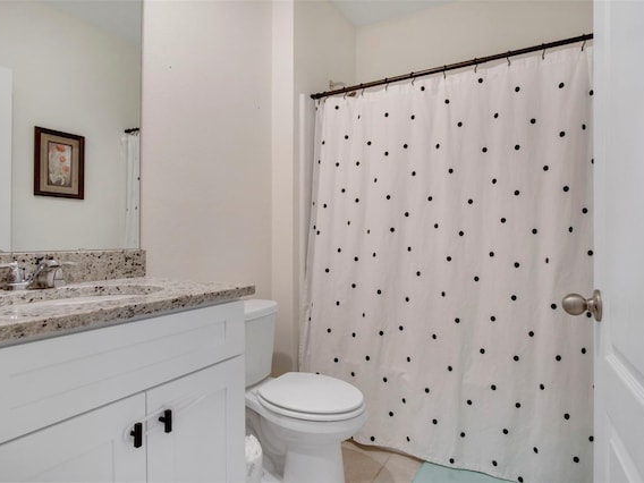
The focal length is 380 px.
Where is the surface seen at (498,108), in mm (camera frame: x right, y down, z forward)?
(762, -574, 1632)

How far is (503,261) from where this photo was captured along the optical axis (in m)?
1.62

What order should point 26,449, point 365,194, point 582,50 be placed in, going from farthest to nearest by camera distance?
1. point 365,194
2. point 582,50
3. point 26,449

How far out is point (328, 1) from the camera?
229 cm

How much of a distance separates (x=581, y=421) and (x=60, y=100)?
2.22 meters

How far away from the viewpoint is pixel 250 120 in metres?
1.97

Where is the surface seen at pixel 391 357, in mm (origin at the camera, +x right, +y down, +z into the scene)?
(345, 573, 1880)

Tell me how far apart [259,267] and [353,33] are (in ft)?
5.63

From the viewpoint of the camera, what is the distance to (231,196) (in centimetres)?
187

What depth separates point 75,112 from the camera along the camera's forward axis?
1.33 metres

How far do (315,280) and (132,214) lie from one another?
942mm

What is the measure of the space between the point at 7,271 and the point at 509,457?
1.97 meters

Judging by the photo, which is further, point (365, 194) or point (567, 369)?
point (365, 194)

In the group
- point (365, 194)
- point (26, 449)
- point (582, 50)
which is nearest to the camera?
point (26, 449)

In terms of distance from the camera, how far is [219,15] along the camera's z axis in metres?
1.79

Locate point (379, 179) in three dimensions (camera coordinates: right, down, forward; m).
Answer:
(0.29, -0.31, 1.91)

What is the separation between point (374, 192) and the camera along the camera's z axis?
1917 mm

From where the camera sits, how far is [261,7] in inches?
79.5

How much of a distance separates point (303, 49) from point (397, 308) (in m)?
1.47

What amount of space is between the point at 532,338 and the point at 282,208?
1.34m

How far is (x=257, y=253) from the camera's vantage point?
2.02 metres

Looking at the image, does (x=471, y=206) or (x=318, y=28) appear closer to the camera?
(x=471, y=206)

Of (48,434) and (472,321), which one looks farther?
(472,321)
